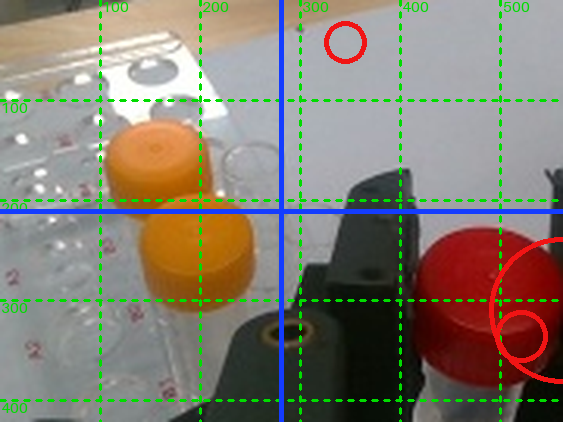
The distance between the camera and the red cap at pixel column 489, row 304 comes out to 9.1cm.
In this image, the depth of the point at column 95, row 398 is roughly 16.6cm.
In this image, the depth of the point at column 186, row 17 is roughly 44.9cm.
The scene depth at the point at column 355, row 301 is 7.9cm.
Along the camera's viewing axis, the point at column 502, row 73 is 37.3cm out.
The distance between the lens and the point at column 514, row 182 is 31.1cm.
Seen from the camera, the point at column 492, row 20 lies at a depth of 41.1cm.
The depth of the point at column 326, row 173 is 31.7cm.
